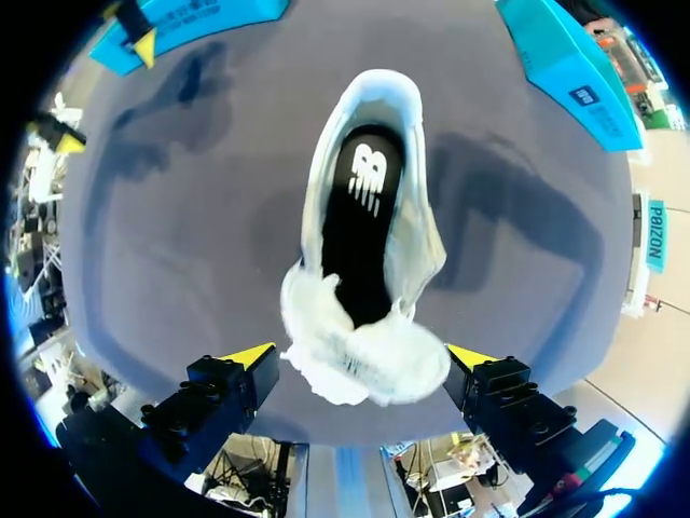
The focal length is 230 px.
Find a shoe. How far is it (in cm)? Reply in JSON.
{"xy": [372, 247], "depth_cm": 19.3}
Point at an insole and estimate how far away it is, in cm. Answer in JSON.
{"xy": [360, 209], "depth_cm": 18.7}
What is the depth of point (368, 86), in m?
0.102
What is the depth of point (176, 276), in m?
0.210
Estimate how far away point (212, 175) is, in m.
0.197
